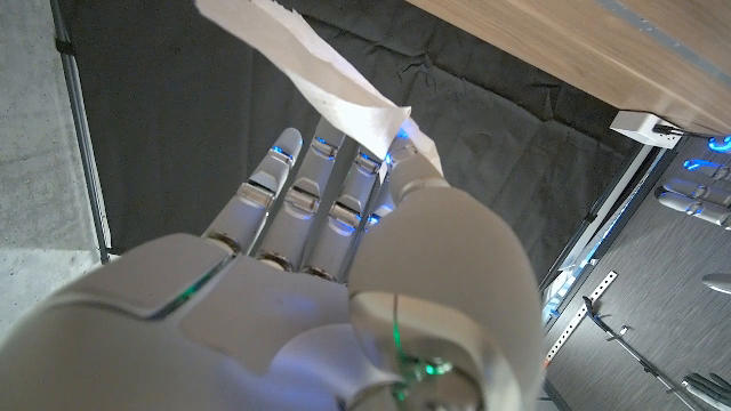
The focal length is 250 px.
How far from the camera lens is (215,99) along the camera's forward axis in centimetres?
63.0

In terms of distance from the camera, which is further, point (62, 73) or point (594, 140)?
point (594, 140)

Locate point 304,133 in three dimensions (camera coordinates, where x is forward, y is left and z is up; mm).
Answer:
(685, 152, 197)

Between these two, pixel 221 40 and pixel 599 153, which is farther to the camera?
pixel 599 153

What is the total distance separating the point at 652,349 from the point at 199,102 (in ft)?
7.555

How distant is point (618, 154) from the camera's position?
30.88 inches

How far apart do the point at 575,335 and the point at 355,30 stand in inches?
85.78

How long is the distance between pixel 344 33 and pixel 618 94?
626mm

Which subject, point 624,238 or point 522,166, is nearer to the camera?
point 522,166

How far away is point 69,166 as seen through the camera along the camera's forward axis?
0.649m

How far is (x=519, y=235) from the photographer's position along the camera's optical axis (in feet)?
2.957

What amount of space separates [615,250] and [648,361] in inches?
22.34

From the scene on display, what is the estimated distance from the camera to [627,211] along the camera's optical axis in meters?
1.500

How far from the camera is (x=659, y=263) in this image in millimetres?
1389

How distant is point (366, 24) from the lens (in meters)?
0.581

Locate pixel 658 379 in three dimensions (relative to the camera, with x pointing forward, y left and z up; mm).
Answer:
(1310, -1540, -803)

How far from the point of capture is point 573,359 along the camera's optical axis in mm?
1687
